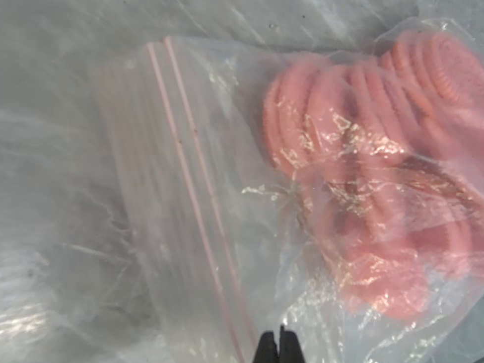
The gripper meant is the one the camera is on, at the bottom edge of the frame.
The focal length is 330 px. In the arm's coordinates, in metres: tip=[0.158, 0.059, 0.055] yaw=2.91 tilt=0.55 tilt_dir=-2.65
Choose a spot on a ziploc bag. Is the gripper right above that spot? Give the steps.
Ziploc bag: pixel (317, 176)
Going straight down, the gripper lands at: (232, 278)
Error right in the picture ≈ 0.023 m
Error up in the picture ≈ 0.042 m
Picture right, in the arm's axes = (cos(yaw), sin(yaw)) = (cos(2.91), sin(2.91)) = (-0.973, 0.230)
Picture up, in the arm's axes = (-sin(yaw), cos(yaw)) = (-0.230, -0.973)
Move = error right × picture right + error up × picture up = 0.023 × (-0.973, 0.230) + 0.042 × (-0.230, -0.973) = (-0.032, -0.036) m
Target = tip + move = (0.158, 0.059) + (-0.032, -0.036) = (0.126, 0.023) m
Length of the move = √((-0.032)² + (-0.036)²) = 0.048 m
Lined up (within 0.02 m)? 0.048 ≥ 0.02, so no
